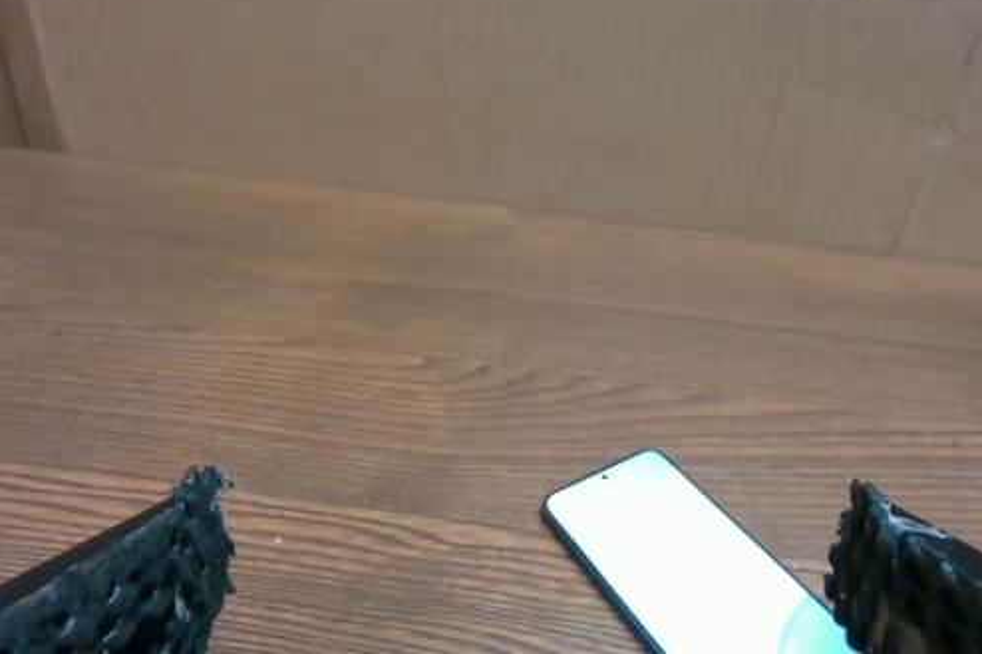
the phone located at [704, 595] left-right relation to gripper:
right
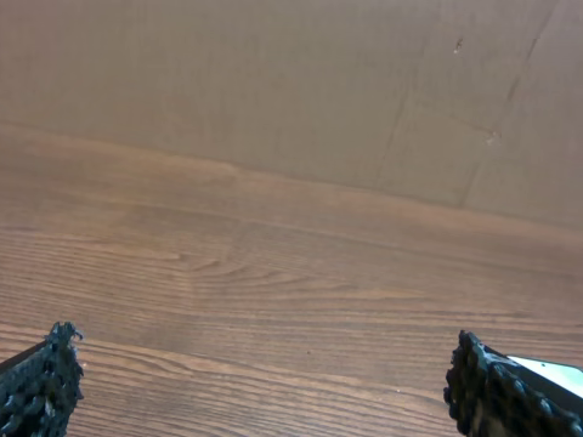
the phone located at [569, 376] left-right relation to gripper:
right
